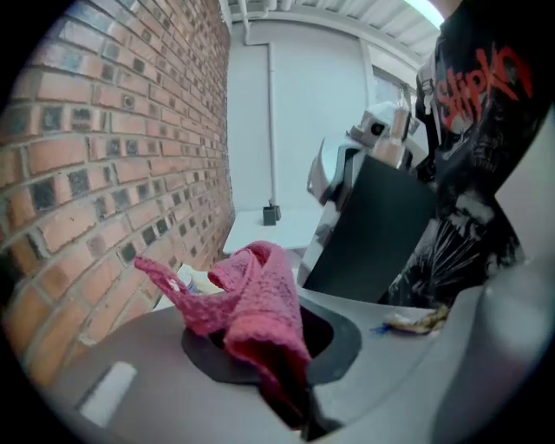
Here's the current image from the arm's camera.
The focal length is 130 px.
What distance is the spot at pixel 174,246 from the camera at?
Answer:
39.2 centimeters
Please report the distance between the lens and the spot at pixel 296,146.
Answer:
105.3 centimeters
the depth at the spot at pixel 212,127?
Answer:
67.0 centimeters
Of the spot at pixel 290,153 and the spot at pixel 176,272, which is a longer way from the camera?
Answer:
the spot at pixel 290,153
